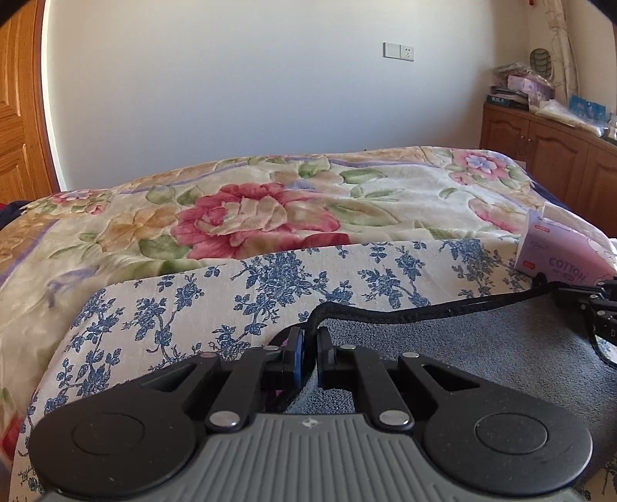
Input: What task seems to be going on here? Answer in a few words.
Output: Handling a dark-edged grey cloth
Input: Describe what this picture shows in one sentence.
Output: A black gripper is at a grey cloth with a dark edge on a bed covered in floral fabrics, with a pink box marked "COTTON" to the right and wooden cabinets in the background.
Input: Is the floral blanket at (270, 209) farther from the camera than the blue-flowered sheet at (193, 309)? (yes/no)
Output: Yes.
